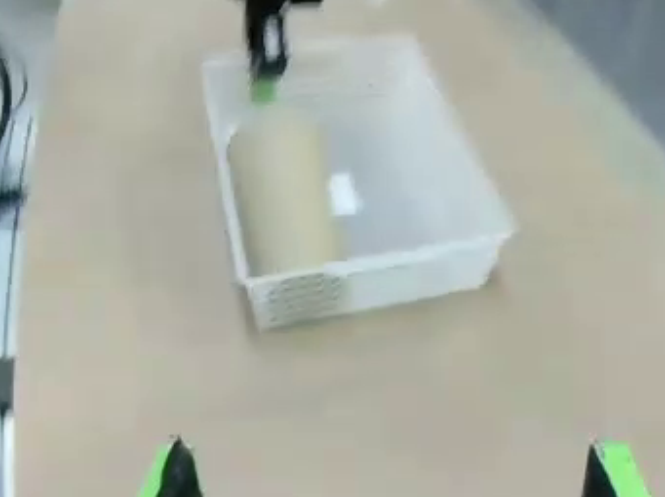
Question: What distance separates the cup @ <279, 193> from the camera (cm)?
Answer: About 54.7 cm

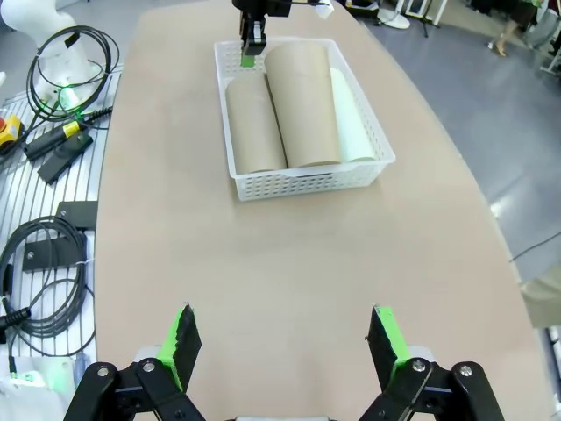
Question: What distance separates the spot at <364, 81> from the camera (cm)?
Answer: About 58.5 cm

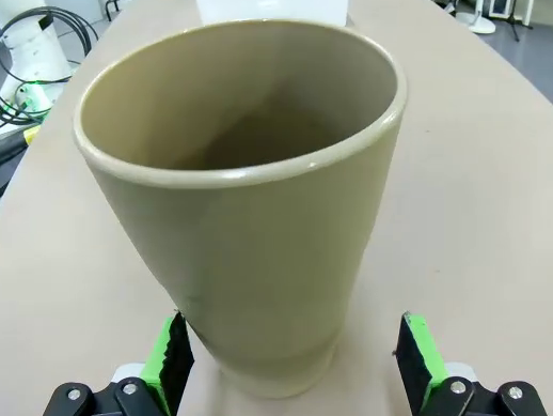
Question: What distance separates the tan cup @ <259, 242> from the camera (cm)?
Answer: About 7.7 cm

